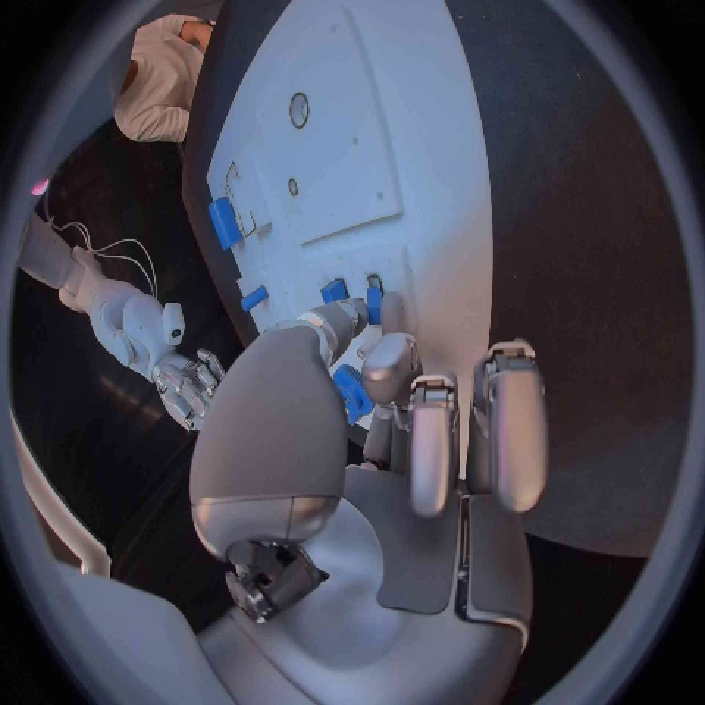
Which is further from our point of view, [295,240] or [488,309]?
[295,240]

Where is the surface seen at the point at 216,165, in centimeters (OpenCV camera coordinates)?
(-20.7, -22.2, 19.8)

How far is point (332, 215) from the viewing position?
0.430 ft

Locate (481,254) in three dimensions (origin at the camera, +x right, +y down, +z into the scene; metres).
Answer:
(0.068, -0.043, 0.092)

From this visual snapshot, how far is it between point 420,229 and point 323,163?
0.249ft

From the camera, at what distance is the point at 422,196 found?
3.74 inches

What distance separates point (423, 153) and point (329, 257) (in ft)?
0.318

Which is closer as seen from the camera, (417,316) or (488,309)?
(488,309)

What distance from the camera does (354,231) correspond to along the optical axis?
0.447 feet

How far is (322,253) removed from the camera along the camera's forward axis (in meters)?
0.167

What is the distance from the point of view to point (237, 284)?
1.206 ft

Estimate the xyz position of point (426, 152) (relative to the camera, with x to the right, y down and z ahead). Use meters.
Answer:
(0.036, -0.085, 0.080)

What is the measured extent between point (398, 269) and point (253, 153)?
0.585 ft

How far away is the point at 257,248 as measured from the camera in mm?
236

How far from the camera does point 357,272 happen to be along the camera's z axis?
145 millimetres

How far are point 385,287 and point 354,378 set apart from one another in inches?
4.14

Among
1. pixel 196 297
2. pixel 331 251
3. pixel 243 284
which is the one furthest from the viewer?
pixel 196 297

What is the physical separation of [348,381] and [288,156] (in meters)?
0.189

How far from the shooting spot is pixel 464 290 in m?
0.108

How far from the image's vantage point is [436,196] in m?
0.090

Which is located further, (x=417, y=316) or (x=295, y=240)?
(x=295, y=240)

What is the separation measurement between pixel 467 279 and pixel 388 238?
0.055 meters

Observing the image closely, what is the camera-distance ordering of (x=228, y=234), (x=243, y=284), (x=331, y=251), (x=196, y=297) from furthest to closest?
(x=196, y=297), (x=243, y=284), (x=228, y=234), (x=331, y=251)
